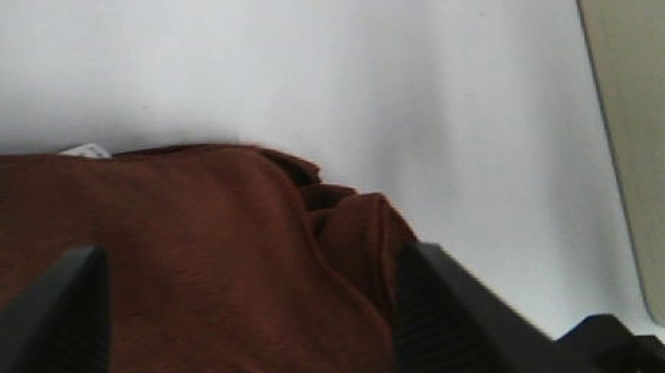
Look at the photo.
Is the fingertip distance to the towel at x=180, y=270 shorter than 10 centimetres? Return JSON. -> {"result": false}
